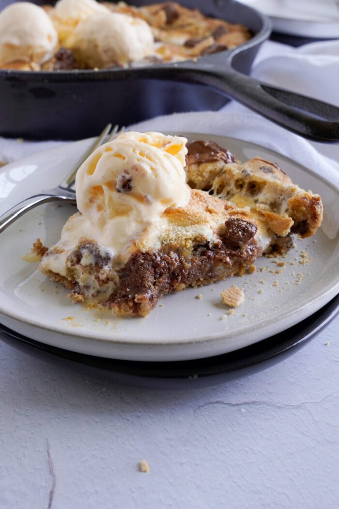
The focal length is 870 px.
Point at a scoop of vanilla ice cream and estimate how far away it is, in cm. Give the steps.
Location: (131, 185)
Edges: (91, 224), (182, 137)
Size in the image = sqrt((182 - 91)**2 + (224 - 137)**2) = 126 px
Real size ~ 5.8 cm
Depth = focal length * real size / size in the image = 870 * 5.8 / 126 = 40.0 cm
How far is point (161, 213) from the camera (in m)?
0.408
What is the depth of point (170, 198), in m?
0.407
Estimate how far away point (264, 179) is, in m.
0.442
